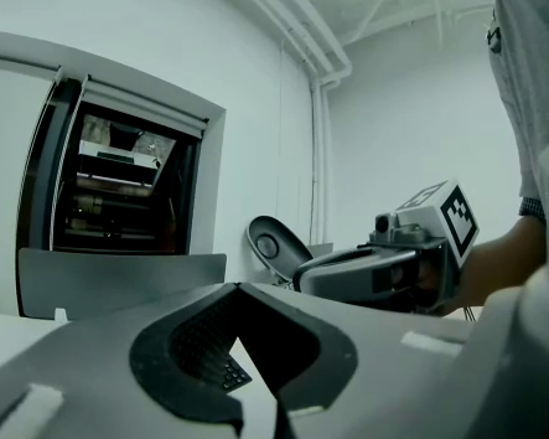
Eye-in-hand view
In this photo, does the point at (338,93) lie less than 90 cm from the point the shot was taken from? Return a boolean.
false
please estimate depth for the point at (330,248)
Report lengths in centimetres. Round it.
Maybe 174 cm.
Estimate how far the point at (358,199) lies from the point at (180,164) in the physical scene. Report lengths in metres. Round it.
They're about 1.61 m apart.
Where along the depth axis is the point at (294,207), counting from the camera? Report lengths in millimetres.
The camera is 1532 mm from the point at (294,207).
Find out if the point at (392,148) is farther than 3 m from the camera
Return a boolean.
false
